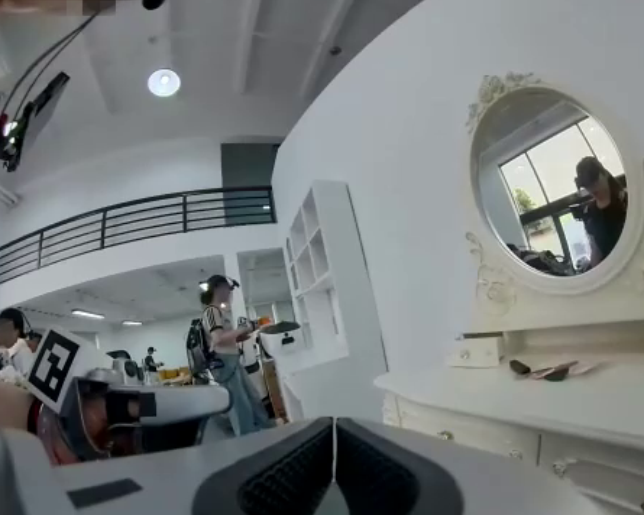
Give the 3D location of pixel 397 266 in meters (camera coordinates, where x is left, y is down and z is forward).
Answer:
(-0.403, 0.043, 1.141)

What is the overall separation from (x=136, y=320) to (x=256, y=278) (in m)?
3.926

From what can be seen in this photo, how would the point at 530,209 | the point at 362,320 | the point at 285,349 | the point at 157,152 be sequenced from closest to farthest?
the point at 530,209 → the point at 362,320 → the point at 285,349 → the point at 157,152

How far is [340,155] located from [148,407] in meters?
1.768

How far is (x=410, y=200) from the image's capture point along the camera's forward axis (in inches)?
40.51

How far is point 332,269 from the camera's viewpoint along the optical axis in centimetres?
131.3

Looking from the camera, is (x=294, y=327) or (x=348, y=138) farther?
(x=294, y=327)

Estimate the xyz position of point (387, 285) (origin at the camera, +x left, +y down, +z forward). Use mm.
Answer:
(-377, 157, 1228)

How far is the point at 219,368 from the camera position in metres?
1.633

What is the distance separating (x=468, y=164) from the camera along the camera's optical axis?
2.226ft

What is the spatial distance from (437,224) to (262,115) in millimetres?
4856

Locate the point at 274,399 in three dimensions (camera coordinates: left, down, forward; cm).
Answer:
(53.5, 148.0, 198.4)

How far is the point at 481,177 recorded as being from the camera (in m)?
0.675

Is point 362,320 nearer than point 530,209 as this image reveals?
No

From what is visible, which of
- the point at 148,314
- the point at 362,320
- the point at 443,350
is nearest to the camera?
the point at 443,350

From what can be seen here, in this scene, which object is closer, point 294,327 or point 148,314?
point 294,327

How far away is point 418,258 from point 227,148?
463.6 cm

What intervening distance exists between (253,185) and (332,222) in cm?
315.4

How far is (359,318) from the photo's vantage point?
1264mm

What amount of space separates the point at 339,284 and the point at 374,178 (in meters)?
0.662

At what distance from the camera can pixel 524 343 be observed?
18.86 inches

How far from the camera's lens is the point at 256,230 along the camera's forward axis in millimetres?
3628

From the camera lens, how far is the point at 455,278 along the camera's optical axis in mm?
807
